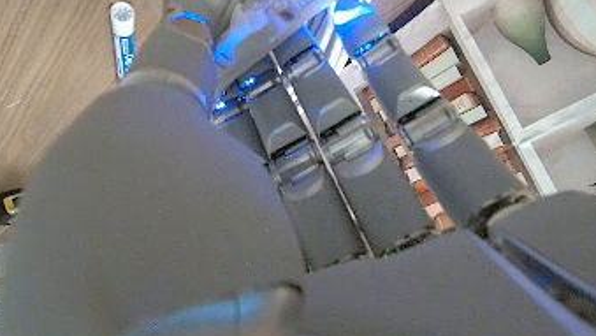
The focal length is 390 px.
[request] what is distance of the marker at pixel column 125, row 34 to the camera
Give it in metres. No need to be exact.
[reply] 0.30
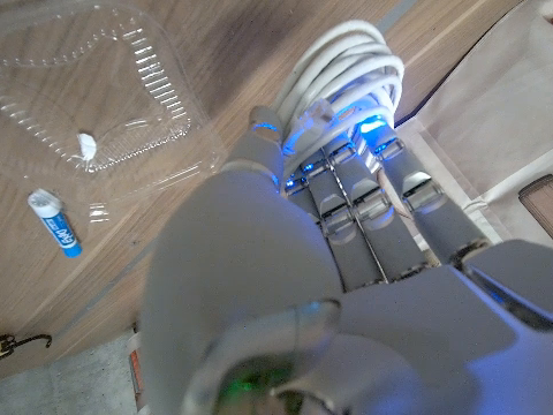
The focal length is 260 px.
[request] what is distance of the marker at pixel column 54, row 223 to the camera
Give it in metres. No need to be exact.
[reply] 0.29
